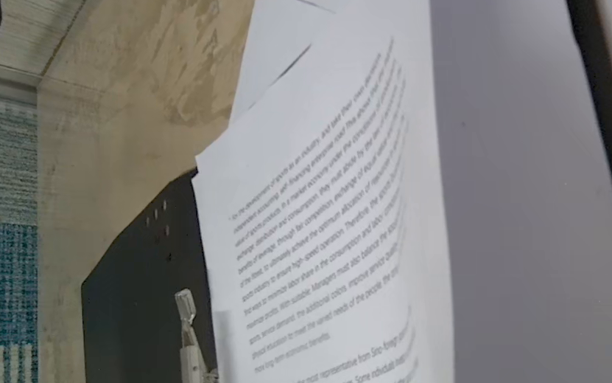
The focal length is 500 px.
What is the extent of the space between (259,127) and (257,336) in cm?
9.0

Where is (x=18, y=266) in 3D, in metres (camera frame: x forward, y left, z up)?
(0.746, 0.345, -0.098)

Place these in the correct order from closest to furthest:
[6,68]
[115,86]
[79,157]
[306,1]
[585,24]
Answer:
1. [585,24]
2. [306,1]
3. [115,86]
4. [79,157]
5. [6,68]

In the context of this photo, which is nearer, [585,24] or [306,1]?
[585,24]

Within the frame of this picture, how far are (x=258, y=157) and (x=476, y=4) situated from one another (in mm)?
130

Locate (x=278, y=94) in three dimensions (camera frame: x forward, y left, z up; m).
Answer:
(0.243, 0.008, 0.039)

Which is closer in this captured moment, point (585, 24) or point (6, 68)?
point (585, 24)

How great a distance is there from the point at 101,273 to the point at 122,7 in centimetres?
19.4

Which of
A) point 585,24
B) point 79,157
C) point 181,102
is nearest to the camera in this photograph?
point 585,24

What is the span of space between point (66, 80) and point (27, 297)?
0.284m

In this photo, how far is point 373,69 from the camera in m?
0.185

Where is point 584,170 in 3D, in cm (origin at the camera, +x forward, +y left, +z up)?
(11.4, -6.9, 0.6)

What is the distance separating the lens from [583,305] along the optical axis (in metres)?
0.108

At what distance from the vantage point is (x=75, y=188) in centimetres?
55.7

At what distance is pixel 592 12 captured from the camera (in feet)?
0.393

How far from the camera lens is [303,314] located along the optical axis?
0.205 m

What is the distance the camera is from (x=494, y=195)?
0.435 feet

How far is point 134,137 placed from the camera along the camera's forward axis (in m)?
0.425

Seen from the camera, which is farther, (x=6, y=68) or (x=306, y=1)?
(x=6, y=68)

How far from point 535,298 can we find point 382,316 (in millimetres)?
58

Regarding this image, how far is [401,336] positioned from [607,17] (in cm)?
10.2

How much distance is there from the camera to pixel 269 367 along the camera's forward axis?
0.732 ft

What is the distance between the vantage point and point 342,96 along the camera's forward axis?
0.654ft
